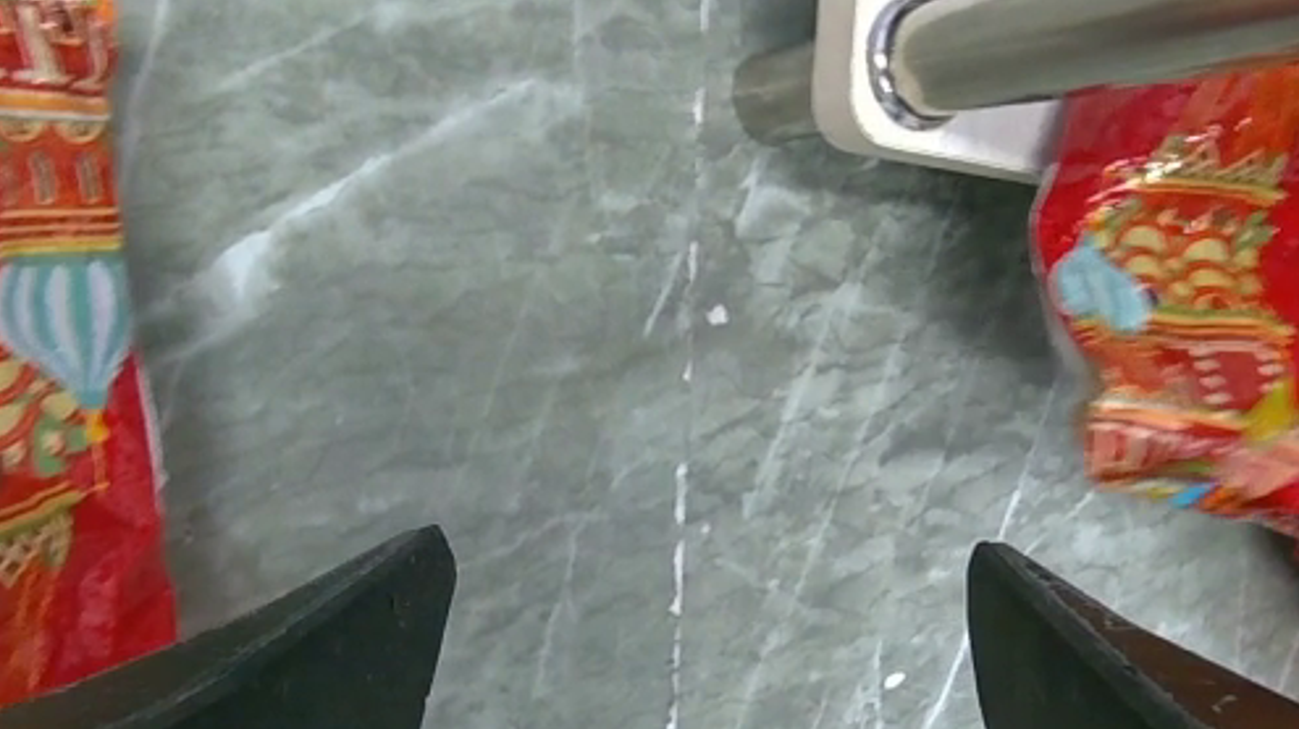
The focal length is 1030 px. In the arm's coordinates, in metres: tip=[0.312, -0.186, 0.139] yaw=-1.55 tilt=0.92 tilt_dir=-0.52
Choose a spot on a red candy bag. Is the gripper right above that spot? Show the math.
Red candy bag: at (40, 588)
Going straight down, the gripper lands at: (438, 449)
Gap right in the picture ≈ -0.082 m
Gap up in the picture ≈ -0.012 m
Picture right, in the arm's axes = (cos(yaw), sin(yaw)) = (cos(-1.55), sin(-1.55)) = (0.021, -1.000)
Picture up, in the arm's axes = (-sin(yaw), cos(yaw)) = (1.000, 0.021)
Move = gap right · picture right + gap up · picture up = -0.082 · (0.021, -1.000) + (-0.012) · (1.000, 0.021) = (-0.014, 0.082) m
Goal = tip + move = (0.312, -0.186) + (-0.014, 0.082) = (0.298, -0.104) m
Length of the move = √((-0.014)² + 0.082²) = 0.083 m
Lined up (within 0.02 m)? 0.083 ≥ 0.02, so no
